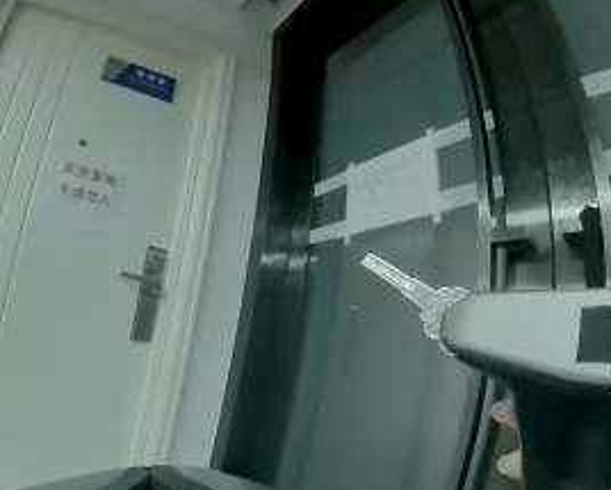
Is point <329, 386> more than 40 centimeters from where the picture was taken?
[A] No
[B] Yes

B

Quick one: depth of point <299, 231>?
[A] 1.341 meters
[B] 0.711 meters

A

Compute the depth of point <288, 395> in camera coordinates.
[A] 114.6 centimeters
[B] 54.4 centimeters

A

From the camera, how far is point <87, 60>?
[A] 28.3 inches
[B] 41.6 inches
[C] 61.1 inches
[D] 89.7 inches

B

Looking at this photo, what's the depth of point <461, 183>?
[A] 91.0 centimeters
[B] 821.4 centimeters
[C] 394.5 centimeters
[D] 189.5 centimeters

A

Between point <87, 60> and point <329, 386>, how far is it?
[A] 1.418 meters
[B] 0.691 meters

A

